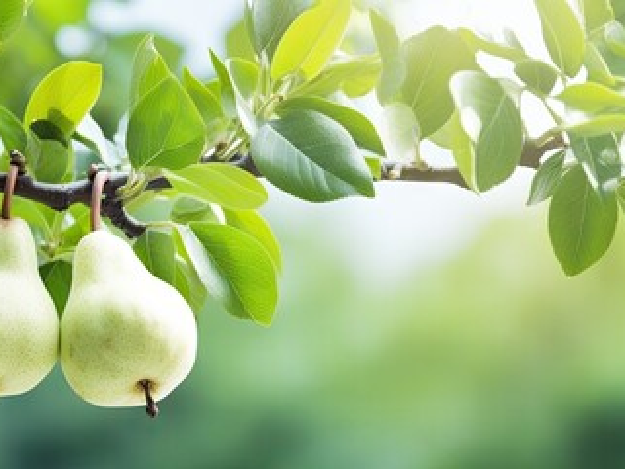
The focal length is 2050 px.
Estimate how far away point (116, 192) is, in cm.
112.2
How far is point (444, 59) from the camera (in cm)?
103.3
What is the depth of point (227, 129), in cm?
113.2
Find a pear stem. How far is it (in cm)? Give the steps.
Position in the image: (10, 182)
Opposite edges: (4, 217), (18, 153)
Apparent size = √((18 − 4)² + (217 − 153)²) = 66 px
Actual size ≈ 3.5 cm
Depth = focal length × actual size ÷ apparent size = 2050 × 3.5 ÷ 66 = 108.7 cm
